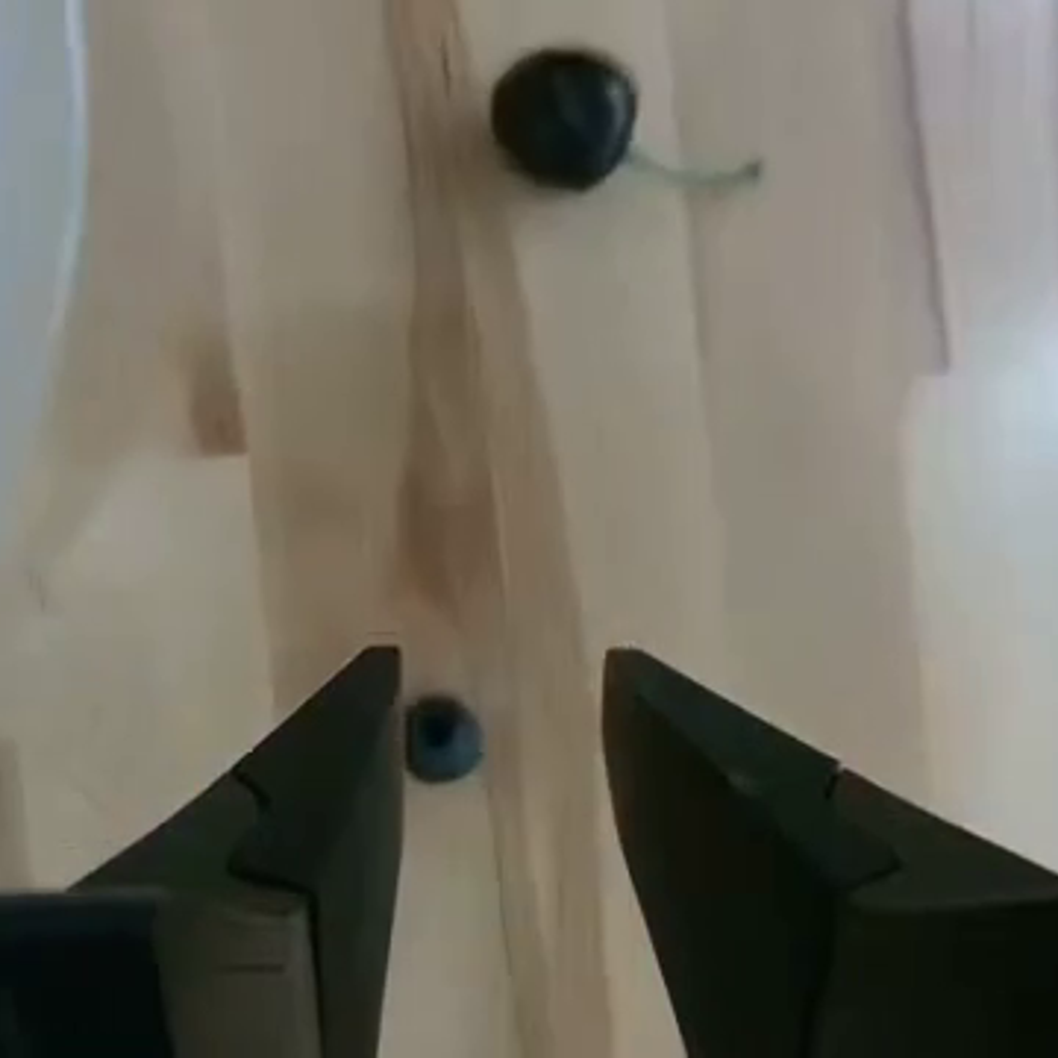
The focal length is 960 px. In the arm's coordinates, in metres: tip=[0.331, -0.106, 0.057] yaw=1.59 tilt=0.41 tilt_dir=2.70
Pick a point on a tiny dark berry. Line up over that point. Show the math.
Tiny dark berry: at (442, 739)
Where the gripper would land: (421, 630)
Offset right in the image ≈ 0.004 m
Offset up in the image ≈ -0.020 m
Image right, in the arm's axes = (cos(yaw), sin(yaw)) = (cos(1.59), sin(1.59)) = (-0.019, 1.000)
Image up, in the arm's axes = (-sin(yaw), cos(yaw)) = (-1.000, -0.019)
Move = offset right × image right + offset up × image up = 0.004 × (-0.019, 1.000) + (-0.020) × (-1.000, -0.019) = (0.020, 0.004) m
New position = tip + move = (0.331, -0.106) + (0.020, 0.004) = (0.351, -0.102) m
Length of the move = √(0.020² + 0.004²) = 0.02040 m
Lined up already (within 0.02 m)? 0.02040 ≥ 0.02, so no
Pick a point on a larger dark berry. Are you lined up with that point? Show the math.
Larger dark berry: at (562, 119)
Where the gripper would land: (421, 630)
Offset right in the image ≈ 0.021 m
Offset up in the image ≈ 0.089 m
Image right, in the arm's axes = (cos(yaw), sin(yaw)) = (cos(1.59), sin(1.59)) = (-0.019, 1.000)
Image up, in the arm's axes = (-sin(yaw), cos(yaw)) = (-1.000, -0.019)
Move = offset right × image right + offset up × image up = 0.021 × (-0.019, 1.000) + 0.089 × (-1.000, -0.019) = (-0.089, 0.019) m
New position = tip + move = (0.331, -0.106) + (-0.089, 0.019) = (0.242, -0.087) m
Length of the move = √((-0.089)² + 0.019²) = 0.091 m
Lined up (within 0.02 m)? 0.091 ≥ 0.02, so no
